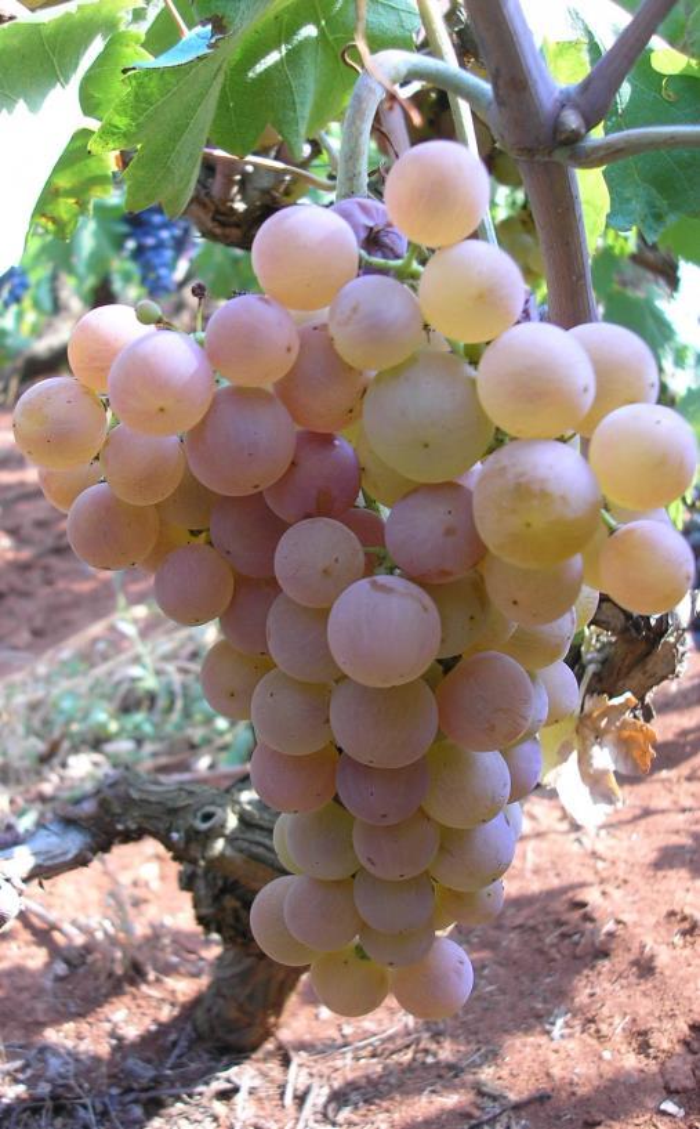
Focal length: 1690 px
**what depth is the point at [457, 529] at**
278 millimeters

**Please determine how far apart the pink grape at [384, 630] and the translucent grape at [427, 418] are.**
35 millimeters

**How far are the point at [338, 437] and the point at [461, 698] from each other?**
50 millimeters

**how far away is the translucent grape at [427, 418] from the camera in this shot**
274 millimeters

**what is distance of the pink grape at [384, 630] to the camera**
274 millimeters

